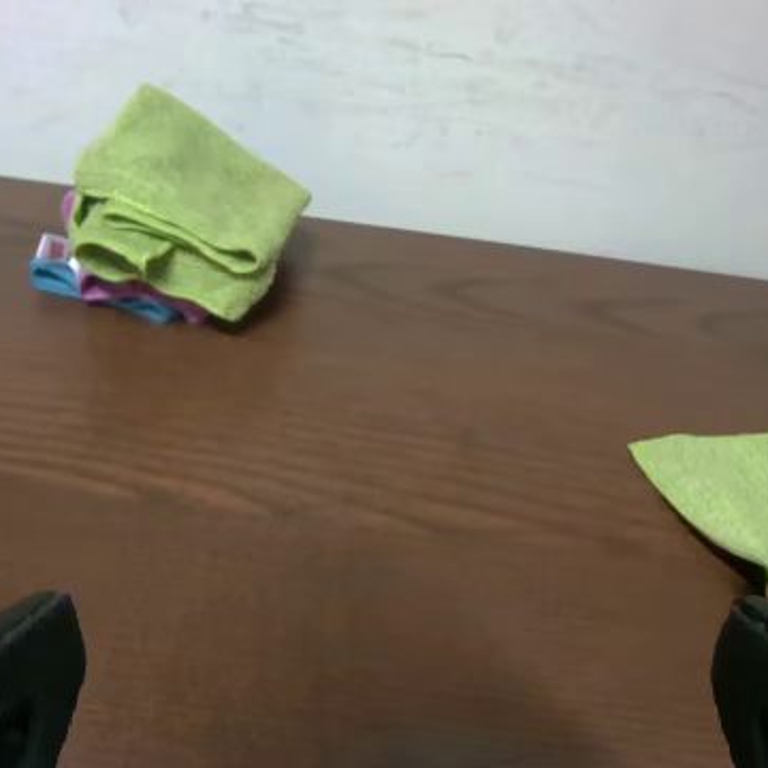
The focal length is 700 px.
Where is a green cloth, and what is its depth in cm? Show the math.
Pixel: (186, 212)
Edges: (80, 158), (276, 256)
Apparent size = sqrt((276 - 80)^2 + (256 - 158)^2) = 219 px
Physical size: about 12.9 cm
Distance = focal length * physical size / apparent size = 700 * 12.9 / 219 = 41.2 cm
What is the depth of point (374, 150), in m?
0.59
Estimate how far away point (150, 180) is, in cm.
40.4
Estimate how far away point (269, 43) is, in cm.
54.9
